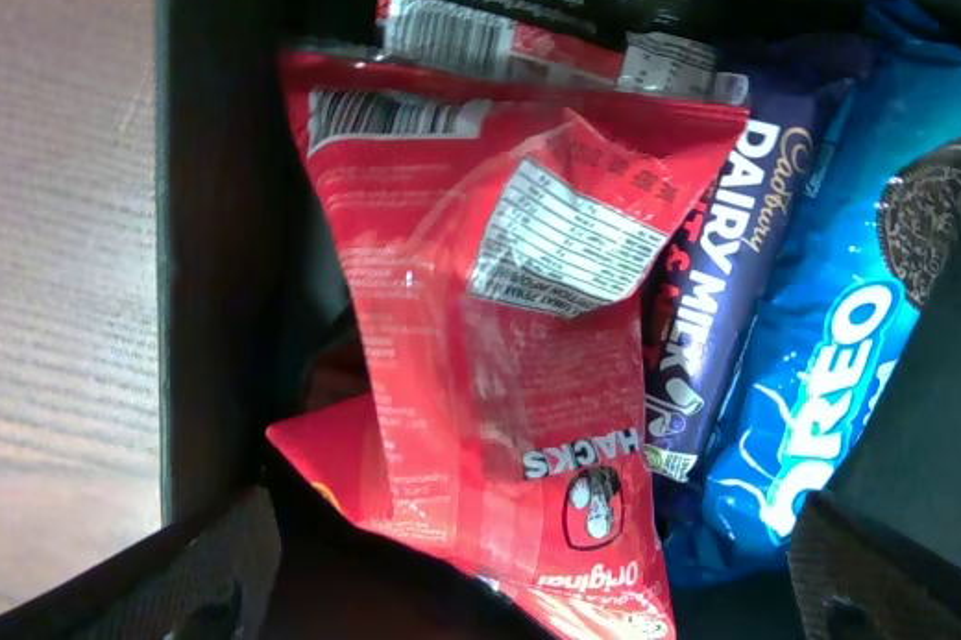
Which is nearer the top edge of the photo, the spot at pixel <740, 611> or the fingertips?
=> The fingertips
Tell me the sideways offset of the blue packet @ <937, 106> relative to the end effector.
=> Right 9.6 cm
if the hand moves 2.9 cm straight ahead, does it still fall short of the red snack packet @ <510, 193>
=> Yes
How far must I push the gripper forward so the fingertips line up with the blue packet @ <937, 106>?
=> 7.6 cm
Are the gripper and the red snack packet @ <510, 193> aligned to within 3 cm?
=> No
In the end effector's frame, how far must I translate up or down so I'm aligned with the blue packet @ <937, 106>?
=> Up 5.3 cm
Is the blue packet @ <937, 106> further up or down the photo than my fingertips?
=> Up
